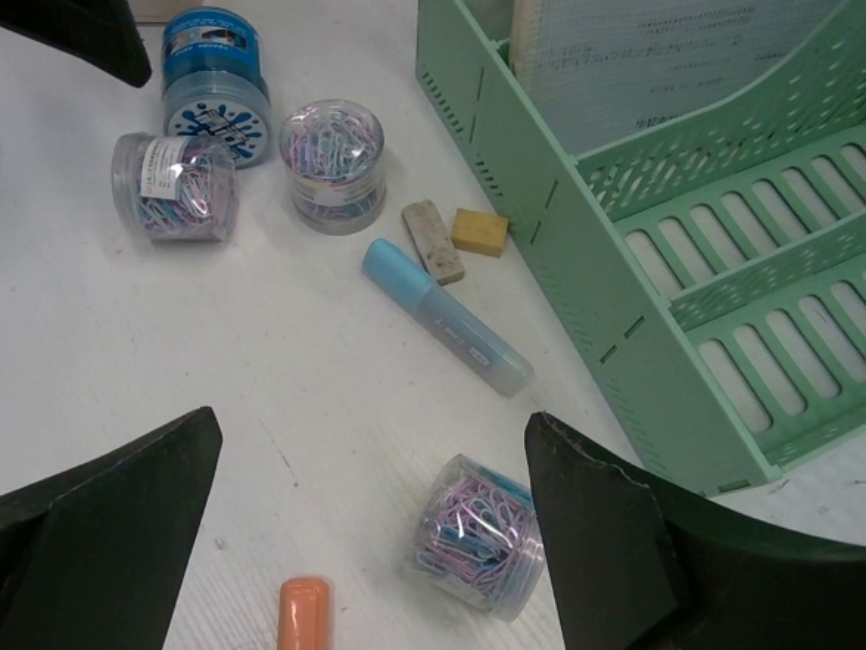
(1) Tell me whether the jaws would still fall short of the blue marker at pixel (389, 268) once pushed 0.07 m along their axis. Format: JSON
Solution: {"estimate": true}
(2) find the forward offset of the blue jar at pixel (215, 95) from the fingertips along the gripper's pointing direction
Give it in meters. Format: JSON
Solution: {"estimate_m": 0.239}
(3) With a tolerance of 0.045 m, is the gripper pointed at the blue jar at pixel (215, 95)? Format: JSON
Solution: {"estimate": false}
(4) Could you estimate how far the orange-capped marker at pixel (304, 630) is from the fingertips of the gripper in meters? Format: JSON
Solution: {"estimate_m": 0.164}
(5) Which way is the blue marker at pixel (389, 268) from the fingertips, left or right, and how far in meters? Format: JSON Positive means left.
Solution: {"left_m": -0.002}
